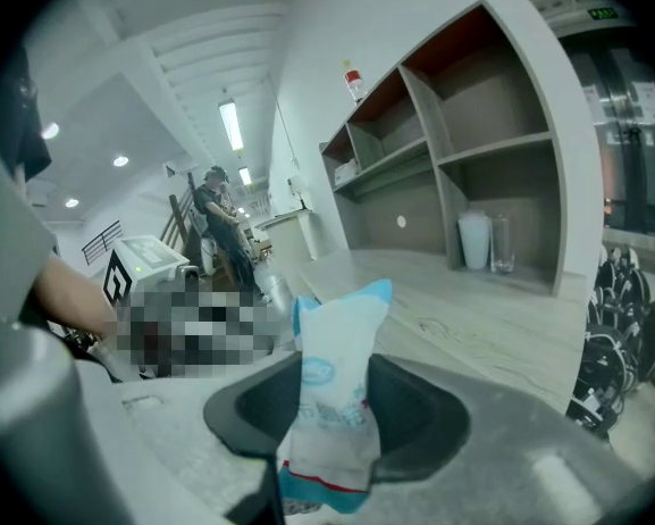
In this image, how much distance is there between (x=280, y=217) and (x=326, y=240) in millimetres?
545

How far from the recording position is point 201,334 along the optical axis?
0.13 meters

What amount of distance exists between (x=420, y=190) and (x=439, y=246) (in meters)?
0.21

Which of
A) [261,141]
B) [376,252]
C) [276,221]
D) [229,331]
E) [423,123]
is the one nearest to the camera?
[229,331]

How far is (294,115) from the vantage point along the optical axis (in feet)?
4.26

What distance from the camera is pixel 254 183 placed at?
4.20 meters

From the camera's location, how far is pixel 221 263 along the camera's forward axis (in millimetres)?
2460

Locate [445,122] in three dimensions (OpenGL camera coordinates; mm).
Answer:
(305, 377, -323)

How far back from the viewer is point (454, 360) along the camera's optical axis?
17.4cm

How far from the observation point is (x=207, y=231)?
5.700 feet

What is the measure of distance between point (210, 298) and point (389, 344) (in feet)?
0.87

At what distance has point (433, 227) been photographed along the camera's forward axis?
54.2 centimetres

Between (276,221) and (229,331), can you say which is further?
(276,221)

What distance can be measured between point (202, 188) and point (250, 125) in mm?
1685

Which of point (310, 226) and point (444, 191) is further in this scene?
point (310, 226)

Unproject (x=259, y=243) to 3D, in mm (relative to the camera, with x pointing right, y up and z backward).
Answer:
(-800, 222, -1953)

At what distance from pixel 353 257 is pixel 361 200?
332mm

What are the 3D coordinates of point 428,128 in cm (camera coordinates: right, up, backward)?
(23.3, 31.9, -31.0)

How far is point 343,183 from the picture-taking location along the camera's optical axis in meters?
0.77

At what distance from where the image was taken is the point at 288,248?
137.1 centimetres

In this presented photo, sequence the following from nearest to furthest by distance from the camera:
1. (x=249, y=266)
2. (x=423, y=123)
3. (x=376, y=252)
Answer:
(x=423, y=123) < (x=376, y=252) < (x=249, y=266)

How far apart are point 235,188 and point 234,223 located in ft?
10.56

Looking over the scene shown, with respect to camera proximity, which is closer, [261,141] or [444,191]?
[444,191]
